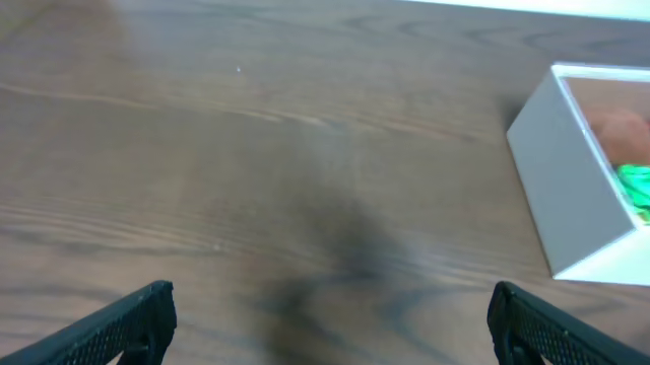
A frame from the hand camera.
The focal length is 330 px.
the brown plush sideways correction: 10.5 inches to the right.
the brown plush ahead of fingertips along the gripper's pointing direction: 8.6 inches.
